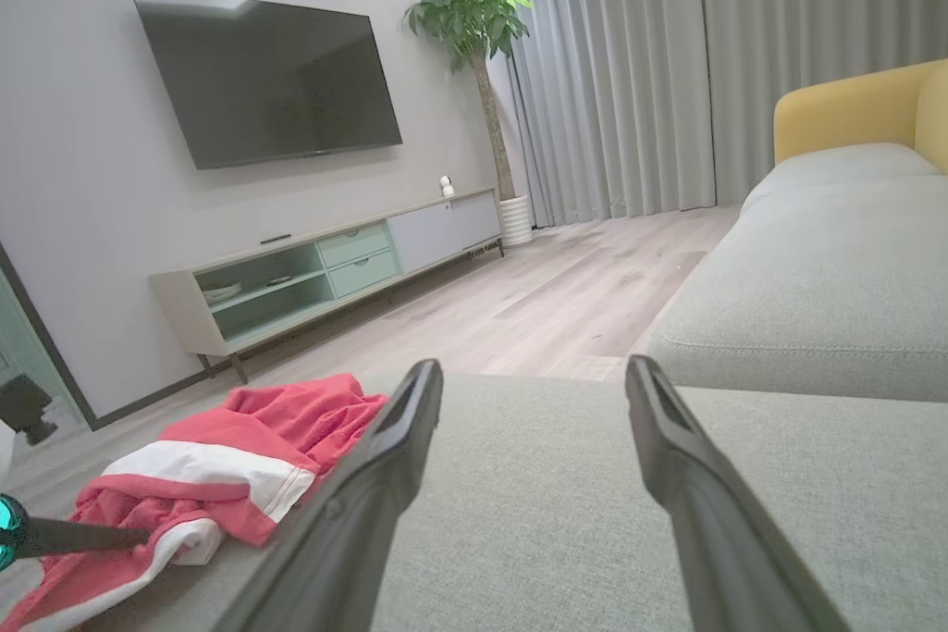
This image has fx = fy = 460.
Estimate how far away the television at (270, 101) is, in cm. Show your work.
True size: about 73.4 cm
Opposite edges: (258, 0), (278, 158)
Size in pixels = sqrt((278 - 258)^2 + (158 - 0)^2) = 159 px
Depth = focal length * true size / size in pixels = 460 * 73.4 / 159 = 212.4 cm
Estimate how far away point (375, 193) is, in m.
2.823
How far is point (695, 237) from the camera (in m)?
2.661
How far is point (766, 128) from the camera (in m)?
3.154
